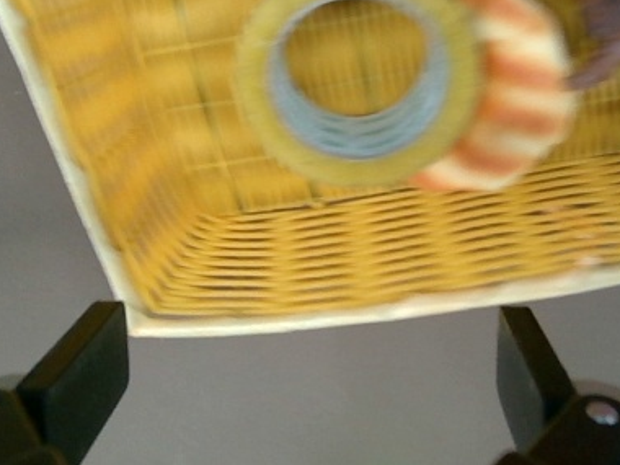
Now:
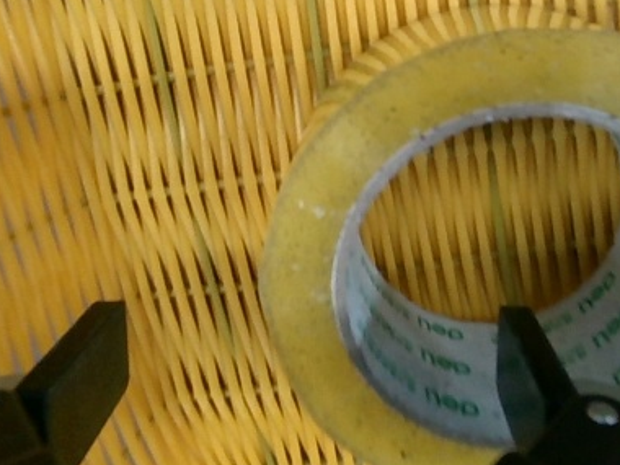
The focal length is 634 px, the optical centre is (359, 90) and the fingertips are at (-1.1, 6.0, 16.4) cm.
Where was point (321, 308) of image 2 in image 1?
[263, 90]
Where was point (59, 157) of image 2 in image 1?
[115, 28]
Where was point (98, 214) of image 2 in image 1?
[137, 61]
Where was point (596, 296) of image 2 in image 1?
[409, 95]
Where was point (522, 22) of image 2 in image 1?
out of view
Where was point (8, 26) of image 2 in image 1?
out of view
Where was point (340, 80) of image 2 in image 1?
out of view
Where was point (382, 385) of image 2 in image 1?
[295, 129]
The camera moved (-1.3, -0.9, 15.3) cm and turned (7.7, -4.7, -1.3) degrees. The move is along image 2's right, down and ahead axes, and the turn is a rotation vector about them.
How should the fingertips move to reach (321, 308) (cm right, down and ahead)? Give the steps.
Match in image 1: (263, 90)
Lens distortion: small
Corrected for the turn = (263, 90) rotated by (-7.7, 4.7, 1.3) degrees = (314, 174)
Disparity in y = 174 - 308 = -134 px
Pixels from centre = 174 - 90 = 84 px
Depth = (focal length * move down - pixels from centre * move ahead) / disparity = (634 * (-0.9) - 84 * 15.3) / (-134) = (-570.6 - 1285.2) / (-134) = -1855.8 / (-134) = 13.8 cm
Right of the camera = (x - centre x) * depth / focal length = (321 - 359) * 13.8 / 634 = -0.8 cm
Down from the camera = (y - centre y) * depth / focal length = (308 - 90) * 13.8 / 634 = 4.7 cm
Offset = (right, down, depth) - fingertips = (-0.8, 4.7, 13.8) - (-1.1, 6.0, 16.4) = (0.3, -1.3, -2.6) cm
Between the fingers? maybe
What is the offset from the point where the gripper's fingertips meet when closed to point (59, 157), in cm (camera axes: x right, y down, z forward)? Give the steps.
Match in image 1: (115, 28)
Lens distortion: small
Corrected for the turn = (115, 28) rotated by (-7.7, 4.7, 1.3) degrees = (174, 109)
Disparity in x = 174 - 59 = 115 px
Pixels from centre = 174 - 359 = -185 px
Depth = (focal length * move right - pixels from centre * move ahead) / disparity = (634 * (-1.3) - (-185) * 15.3) / 115 = (-824.2 - (-2830.5)) / 115 = 2006.3 / 115 = 17.4 cm
Right of the camera = (x - centre x) * depth / focal length = (59 - 359) * 17.4 / 634 = -8.2 cm
Down from the camera = (y - centre y) * depth / focal length = (157 - 90) * 17.4 / 634 = 1.8 cm
Offset = (right, down, depth) - fingertips = (-8.2, 1.8, 17.4) - (-1.1, 6.0, 16.4) = (-7.1, -4.2, 1.0) cm
Between the fingers? no
